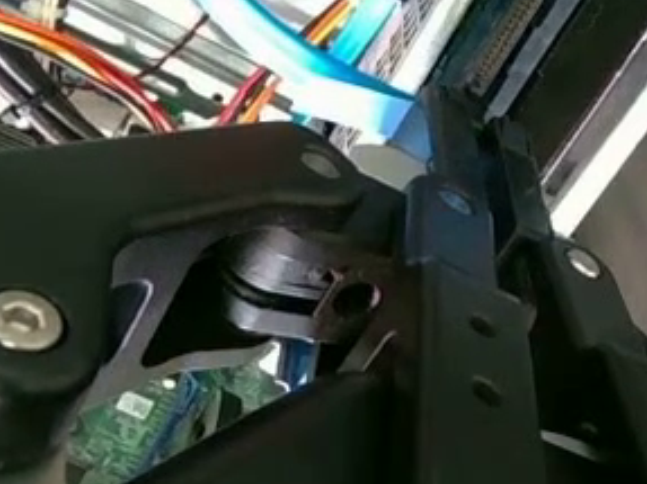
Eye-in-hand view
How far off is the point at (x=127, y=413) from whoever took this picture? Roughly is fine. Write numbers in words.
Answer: Three hundred eighty-four millimetres.
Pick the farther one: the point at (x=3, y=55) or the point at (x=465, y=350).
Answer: The point at (x=3, y=55).
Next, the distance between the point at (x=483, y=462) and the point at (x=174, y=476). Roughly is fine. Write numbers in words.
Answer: Twenty-five millimetres.
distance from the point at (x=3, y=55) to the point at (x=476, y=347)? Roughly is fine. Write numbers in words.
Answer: One hundred eighty-five millimetres.
